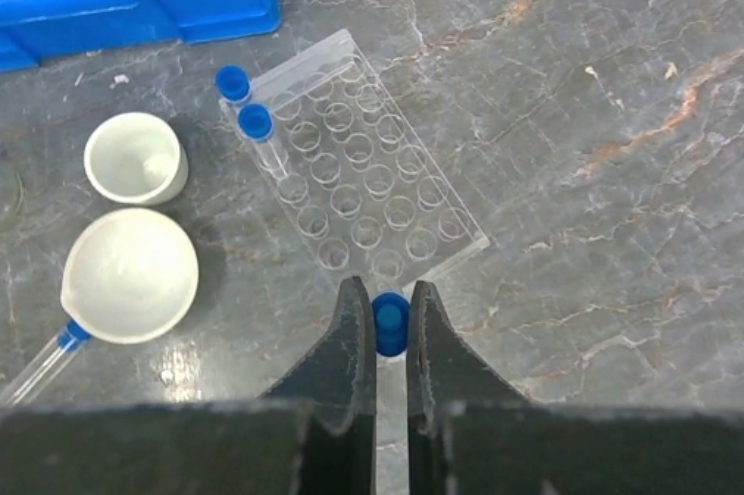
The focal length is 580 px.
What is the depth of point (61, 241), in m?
0.300
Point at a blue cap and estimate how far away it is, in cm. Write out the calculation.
Position in the image: (233, 81)
Edge pixels: (224, 66), (241, 99)
Size in pixels = √((241 − 224)² + (99 − 66)²) = 37 px
True size ≈ 1.5 cm
Depth = focal length × true size ÷ size in pixels = 580 × 1.5 ÷ 37 = 23.5 cm
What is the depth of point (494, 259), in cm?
30.9
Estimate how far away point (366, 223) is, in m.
0.309
